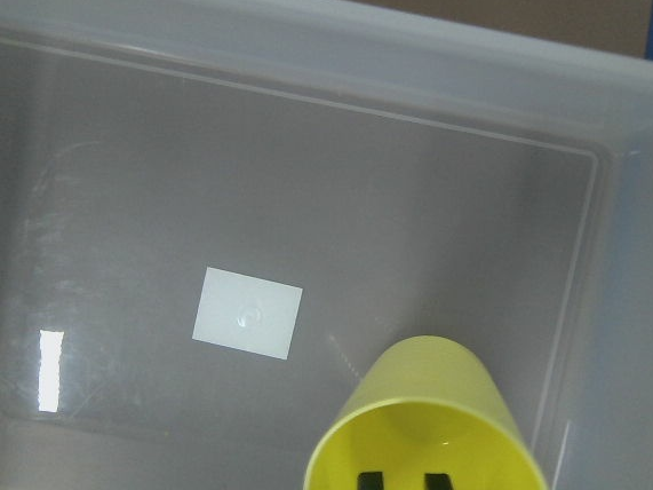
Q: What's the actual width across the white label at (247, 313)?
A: Maybe 0.045m.
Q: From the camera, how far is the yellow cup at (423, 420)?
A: Looks like 0.240m.
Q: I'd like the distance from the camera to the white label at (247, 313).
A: 0.248m from the camera.
